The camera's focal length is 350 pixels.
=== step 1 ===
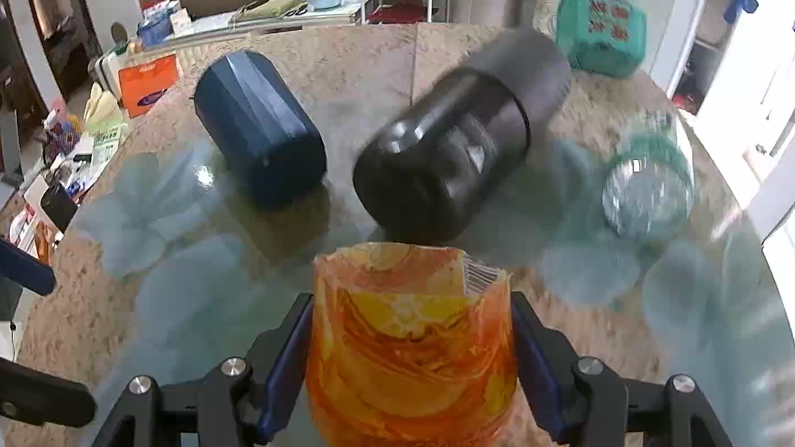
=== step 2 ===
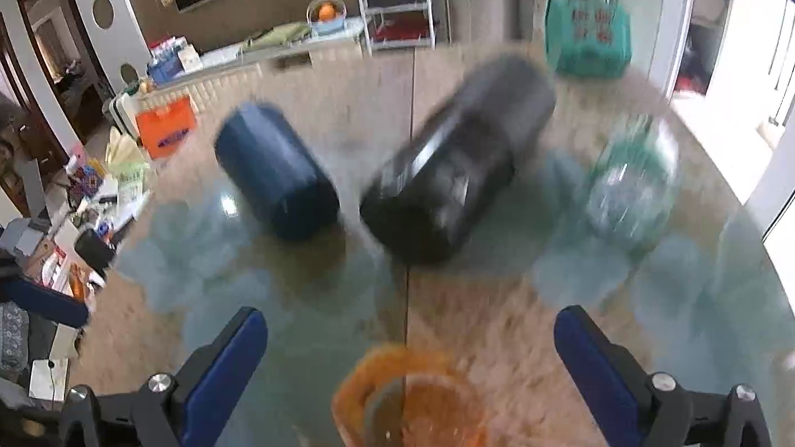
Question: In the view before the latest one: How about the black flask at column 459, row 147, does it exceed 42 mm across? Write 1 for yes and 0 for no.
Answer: 1

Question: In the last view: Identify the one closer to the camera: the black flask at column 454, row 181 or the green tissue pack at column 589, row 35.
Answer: Closer: the black flask

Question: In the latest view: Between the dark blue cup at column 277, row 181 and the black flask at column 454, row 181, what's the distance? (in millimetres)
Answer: ~120 mm

